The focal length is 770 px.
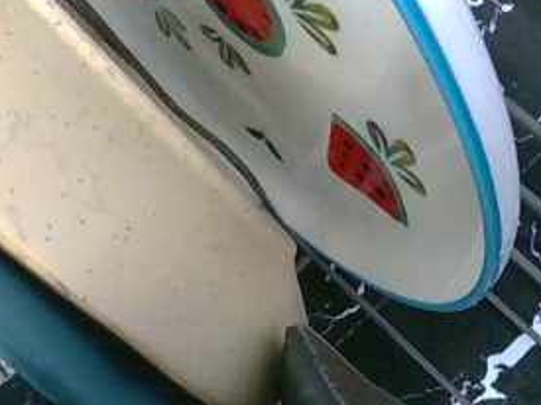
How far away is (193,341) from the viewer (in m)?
0.11

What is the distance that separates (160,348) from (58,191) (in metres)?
0.03

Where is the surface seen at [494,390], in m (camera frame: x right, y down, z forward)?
(0.076, 0.064, 0.268)

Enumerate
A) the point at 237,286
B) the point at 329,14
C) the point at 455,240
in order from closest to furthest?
1. the point at 237,286
2. the point at 329,14
3. the point at 455,240

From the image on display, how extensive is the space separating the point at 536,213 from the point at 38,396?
22.1cm

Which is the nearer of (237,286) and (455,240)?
(237,286)

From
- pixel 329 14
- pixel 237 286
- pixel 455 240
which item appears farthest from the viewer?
pixel 455 240

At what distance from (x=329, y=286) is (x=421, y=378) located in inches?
1.78

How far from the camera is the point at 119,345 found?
108 mm

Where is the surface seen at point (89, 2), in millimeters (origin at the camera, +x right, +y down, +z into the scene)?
(-64, -71, 271)

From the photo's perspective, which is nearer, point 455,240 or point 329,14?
point 329,14

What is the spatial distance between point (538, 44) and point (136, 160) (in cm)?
22.1

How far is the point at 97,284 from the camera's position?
10.0 cm

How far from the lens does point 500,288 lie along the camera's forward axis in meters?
0.28

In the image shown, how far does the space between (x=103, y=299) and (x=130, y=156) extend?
2.6 centimetres

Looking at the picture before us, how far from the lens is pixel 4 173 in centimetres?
9.6

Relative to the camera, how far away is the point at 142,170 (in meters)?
0.12

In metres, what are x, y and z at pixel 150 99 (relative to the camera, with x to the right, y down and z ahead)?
(-0.020, -0.017, 0.127)

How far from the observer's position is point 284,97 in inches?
8.39

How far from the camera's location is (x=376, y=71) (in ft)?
0.52

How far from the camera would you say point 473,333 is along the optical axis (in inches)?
10.74

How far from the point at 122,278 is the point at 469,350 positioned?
194mm
